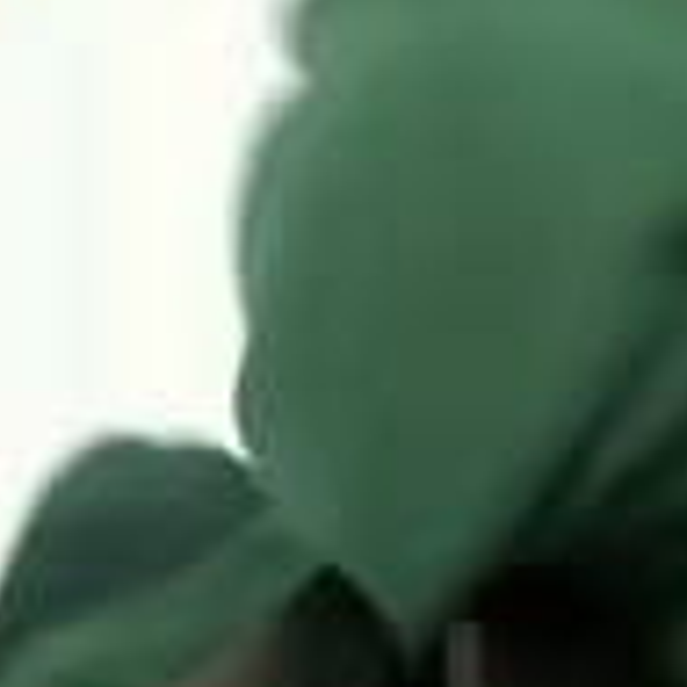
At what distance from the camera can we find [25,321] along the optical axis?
1.122ft

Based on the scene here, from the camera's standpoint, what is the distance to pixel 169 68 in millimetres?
323

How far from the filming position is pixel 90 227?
1.094ft

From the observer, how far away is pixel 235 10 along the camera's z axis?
1.031 feet

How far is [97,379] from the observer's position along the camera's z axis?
0.33 metres

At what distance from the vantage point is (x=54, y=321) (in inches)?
13.29

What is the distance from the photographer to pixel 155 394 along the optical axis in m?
0.32

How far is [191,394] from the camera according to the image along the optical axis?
0.32 m

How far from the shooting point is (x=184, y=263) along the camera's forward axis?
0.32m

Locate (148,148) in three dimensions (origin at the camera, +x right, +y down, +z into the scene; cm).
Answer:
(-3.8, -3.8, 32.5)

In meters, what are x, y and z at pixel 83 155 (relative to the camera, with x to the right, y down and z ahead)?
(-0.052, -0.038, 0.335)
